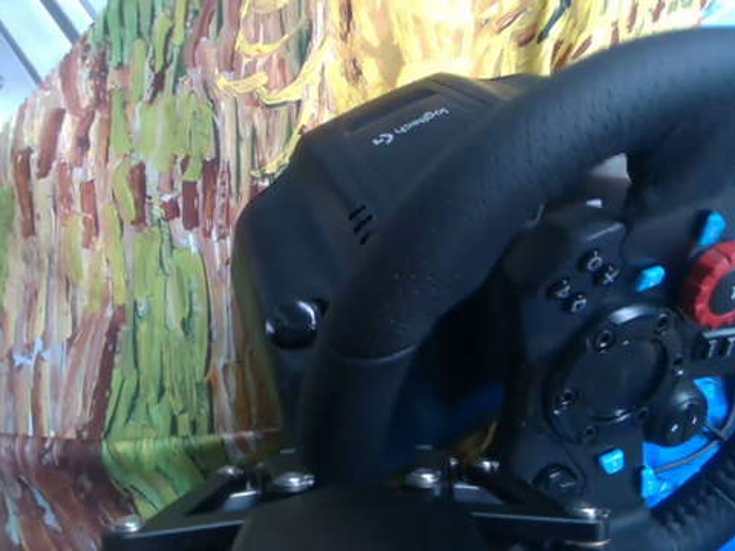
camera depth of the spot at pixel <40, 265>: 44.6 centimetres
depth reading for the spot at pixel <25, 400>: 42.8 centimetres
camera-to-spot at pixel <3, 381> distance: 43.1 centimetres
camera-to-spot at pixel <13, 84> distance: 46.7 centimetres
